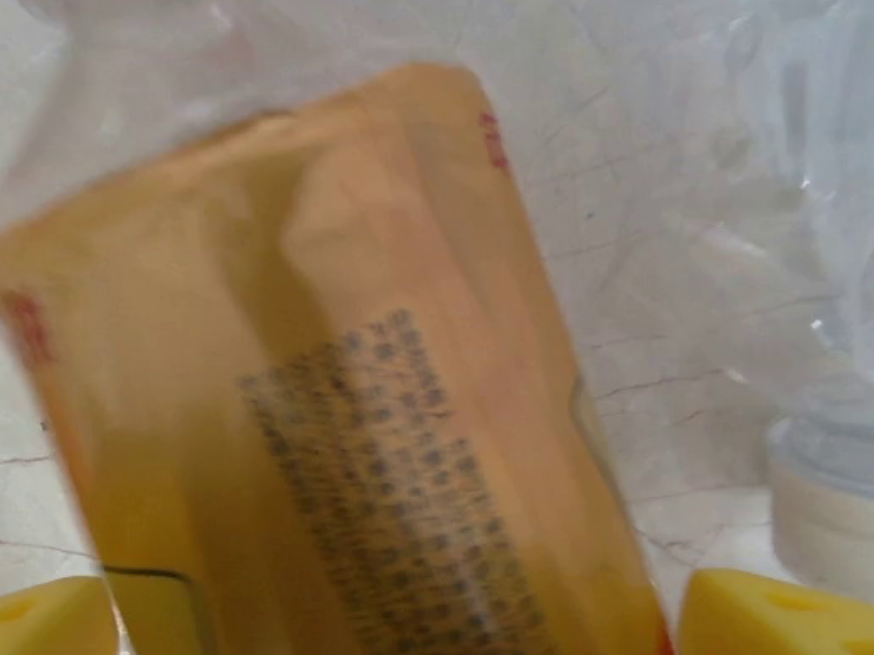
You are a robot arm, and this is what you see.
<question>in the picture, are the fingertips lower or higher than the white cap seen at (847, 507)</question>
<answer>The fingertips are lower in the picture.</answer>
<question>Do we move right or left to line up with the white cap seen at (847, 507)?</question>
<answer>My answer: right.</answer>
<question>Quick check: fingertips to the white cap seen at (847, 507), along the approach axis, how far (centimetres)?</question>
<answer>0.8 cm more.</answer>
